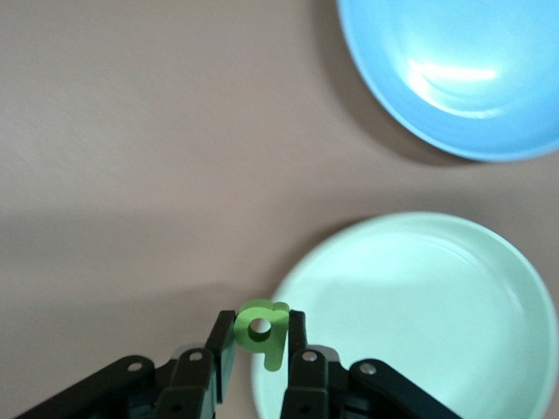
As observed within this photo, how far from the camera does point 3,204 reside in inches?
7.94

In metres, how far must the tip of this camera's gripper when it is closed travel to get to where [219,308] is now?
0.064

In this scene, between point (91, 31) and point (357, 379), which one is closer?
point (357, 379)

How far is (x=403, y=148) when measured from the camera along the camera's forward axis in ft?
0.711

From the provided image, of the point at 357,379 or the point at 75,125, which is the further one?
the point at 75,125

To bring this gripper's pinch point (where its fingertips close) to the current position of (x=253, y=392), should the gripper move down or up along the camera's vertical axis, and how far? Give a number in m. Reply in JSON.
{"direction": "down", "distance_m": 0.061}

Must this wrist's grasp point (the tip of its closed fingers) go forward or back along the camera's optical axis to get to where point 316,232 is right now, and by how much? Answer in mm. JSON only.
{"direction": "forward", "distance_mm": 55}

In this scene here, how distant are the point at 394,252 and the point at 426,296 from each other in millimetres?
40

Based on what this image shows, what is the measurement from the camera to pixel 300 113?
0.685 feet

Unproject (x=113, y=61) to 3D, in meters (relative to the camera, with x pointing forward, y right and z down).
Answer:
(0.196, -0.098, -0.089)

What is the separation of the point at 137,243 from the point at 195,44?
0.125 m

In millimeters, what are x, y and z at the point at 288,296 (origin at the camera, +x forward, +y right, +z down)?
(213, 4, 52)

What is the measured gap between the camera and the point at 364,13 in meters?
0.195

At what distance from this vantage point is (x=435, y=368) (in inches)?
9.11

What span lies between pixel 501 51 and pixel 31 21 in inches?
11.01

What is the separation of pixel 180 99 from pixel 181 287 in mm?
117

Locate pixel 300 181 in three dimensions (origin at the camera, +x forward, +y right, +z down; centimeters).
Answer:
(21.4, 1.1, -2.0)

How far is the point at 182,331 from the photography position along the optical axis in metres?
0.221

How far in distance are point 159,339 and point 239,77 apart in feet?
0.571

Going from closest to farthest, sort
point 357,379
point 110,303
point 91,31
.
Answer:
point 357,379 → point 91,31 → point 110,303

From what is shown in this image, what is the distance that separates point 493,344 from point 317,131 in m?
0.190

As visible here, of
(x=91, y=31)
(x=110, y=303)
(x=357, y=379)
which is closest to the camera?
(x=357, y=379)

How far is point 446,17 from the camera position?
20.3 cm

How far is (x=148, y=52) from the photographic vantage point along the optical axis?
19.7cm

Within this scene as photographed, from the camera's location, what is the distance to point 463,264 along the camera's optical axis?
0.221 metres

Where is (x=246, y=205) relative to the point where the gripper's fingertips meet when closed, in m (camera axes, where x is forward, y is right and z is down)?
(0.049, -0.012, -0.067)
